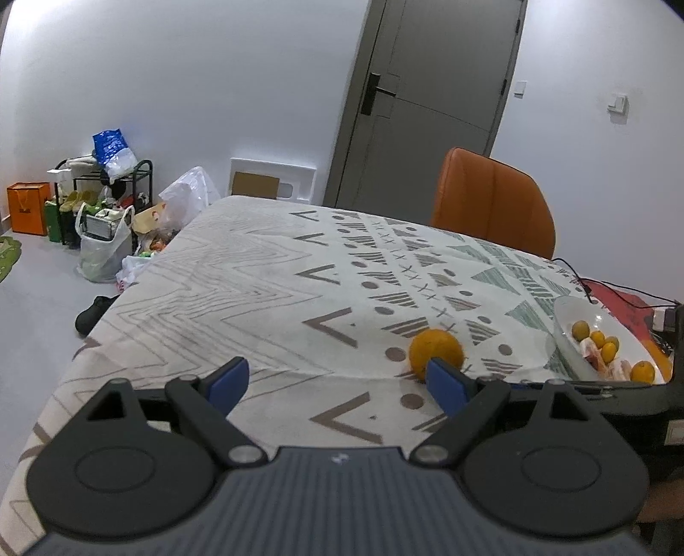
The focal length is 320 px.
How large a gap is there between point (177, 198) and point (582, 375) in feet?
5.245

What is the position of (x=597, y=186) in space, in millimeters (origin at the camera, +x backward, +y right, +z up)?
(-876, 992, 379)

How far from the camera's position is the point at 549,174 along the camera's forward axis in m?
1.152

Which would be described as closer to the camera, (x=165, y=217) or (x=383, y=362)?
(x=383, y=362)

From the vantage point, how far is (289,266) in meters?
0.326

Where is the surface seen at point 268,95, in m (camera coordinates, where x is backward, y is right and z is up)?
(-1.368, -0.357, 0.954)

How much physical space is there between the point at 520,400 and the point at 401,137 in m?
1.698

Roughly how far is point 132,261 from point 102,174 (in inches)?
23.44

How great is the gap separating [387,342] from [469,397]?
15.6 cm

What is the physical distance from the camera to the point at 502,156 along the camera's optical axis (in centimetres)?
149.6

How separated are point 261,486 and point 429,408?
184 millimetres

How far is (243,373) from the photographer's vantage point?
0.129 meters

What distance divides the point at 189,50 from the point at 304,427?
5.864 ft

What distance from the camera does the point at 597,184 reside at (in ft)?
2.886

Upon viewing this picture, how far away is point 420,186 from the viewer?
1690 mm

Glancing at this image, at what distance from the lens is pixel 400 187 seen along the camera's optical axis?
66.39 inches

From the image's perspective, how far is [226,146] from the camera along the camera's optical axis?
1.476 m

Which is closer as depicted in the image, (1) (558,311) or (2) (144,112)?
(1) (558,311)

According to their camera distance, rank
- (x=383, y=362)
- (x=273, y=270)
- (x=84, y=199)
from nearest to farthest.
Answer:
(x=383, y=362) < (x=273, y=270) < (x=84, y=199)

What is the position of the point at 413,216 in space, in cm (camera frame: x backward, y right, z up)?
(-177.8, 42.5, 39.8)

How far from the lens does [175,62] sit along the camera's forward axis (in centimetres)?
118.0

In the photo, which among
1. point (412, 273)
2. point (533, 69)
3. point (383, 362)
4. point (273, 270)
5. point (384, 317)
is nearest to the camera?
point (383, 362)
